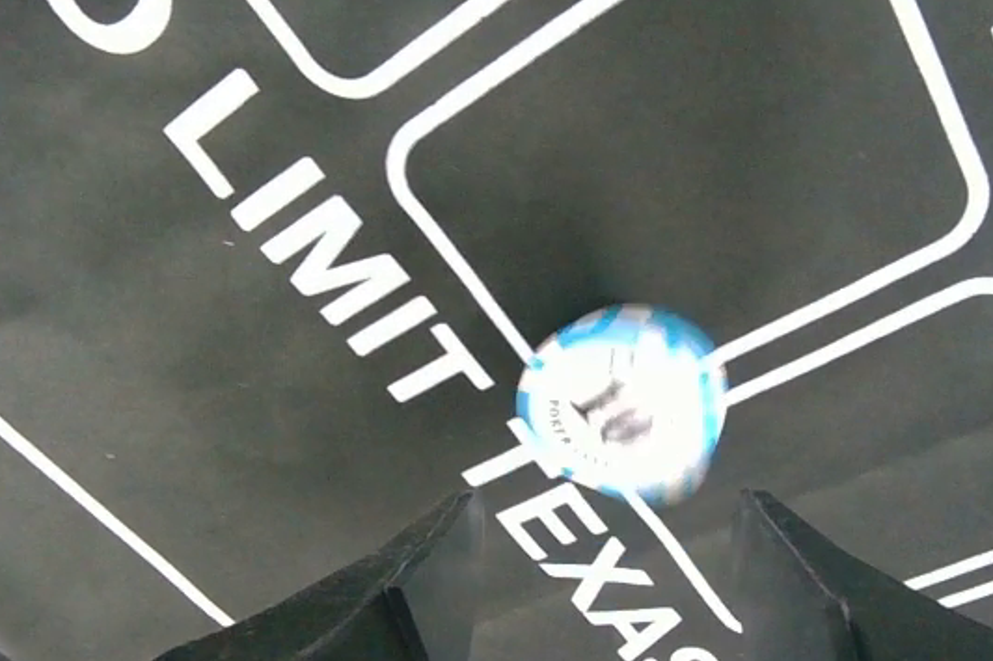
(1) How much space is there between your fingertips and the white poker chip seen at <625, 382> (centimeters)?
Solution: approximately 2.3cm
